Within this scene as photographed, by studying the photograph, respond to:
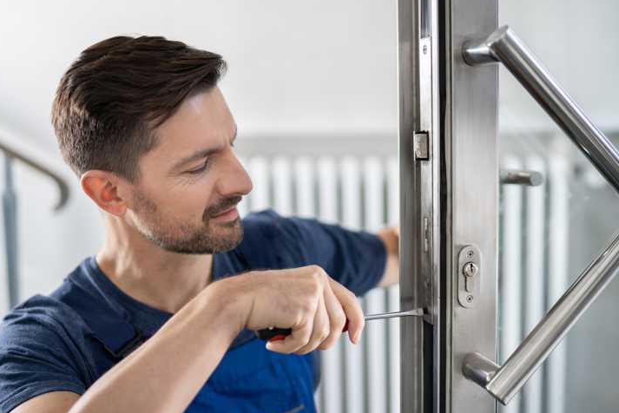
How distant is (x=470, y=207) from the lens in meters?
0.55

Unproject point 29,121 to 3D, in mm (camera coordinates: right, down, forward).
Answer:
(-316, -97, 708)

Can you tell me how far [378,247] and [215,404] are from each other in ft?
1.10

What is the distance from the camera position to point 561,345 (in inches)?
30.2

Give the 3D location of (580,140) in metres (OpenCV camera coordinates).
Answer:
(0.23, -0.06, 0.53)

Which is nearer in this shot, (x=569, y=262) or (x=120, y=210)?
(x=120, y=210)

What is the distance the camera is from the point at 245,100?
42.7 inches

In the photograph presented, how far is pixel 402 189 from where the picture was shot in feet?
1.91

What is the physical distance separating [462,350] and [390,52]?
2.05 feet

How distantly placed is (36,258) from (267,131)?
0.45 metres

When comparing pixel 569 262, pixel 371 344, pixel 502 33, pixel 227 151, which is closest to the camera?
pixel 502 33

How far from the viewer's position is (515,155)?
0.72 metres

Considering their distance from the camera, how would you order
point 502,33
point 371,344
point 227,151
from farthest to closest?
point 371,344 → point 227,151 → point 502,33

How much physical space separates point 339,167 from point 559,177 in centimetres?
50

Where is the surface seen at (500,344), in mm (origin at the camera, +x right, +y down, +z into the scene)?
(224, 162, 729)

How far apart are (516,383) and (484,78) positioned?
0.84 ft

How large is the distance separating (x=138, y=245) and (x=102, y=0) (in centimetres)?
26

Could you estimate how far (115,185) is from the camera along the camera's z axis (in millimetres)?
580

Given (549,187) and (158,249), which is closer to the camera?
(158,249)

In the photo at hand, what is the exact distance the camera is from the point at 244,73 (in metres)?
1.05

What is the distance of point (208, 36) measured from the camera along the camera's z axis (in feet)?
2.36

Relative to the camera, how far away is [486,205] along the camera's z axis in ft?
1.84
